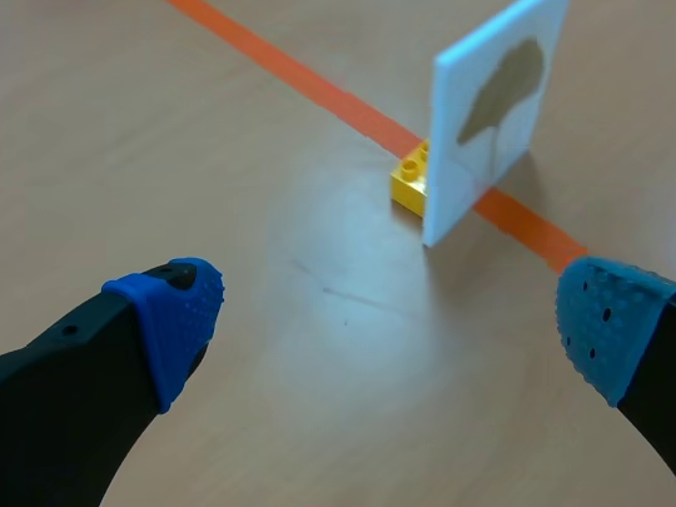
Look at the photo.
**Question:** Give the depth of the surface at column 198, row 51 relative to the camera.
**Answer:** 0.349m or so.

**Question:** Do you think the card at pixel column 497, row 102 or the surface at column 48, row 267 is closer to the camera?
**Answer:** The card at pixel column 497, row 102, it seems.

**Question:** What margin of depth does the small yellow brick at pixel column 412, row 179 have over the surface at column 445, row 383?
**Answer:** Depth difference is 0.037m.

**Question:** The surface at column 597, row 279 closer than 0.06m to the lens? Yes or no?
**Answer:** no

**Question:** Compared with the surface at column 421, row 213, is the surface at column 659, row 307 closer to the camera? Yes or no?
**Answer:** yes

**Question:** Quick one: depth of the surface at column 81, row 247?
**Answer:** I'd estimate 0.269m.

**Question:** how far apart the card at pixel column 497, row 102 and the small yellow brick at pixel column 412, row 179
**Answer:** Close to 0.058m.

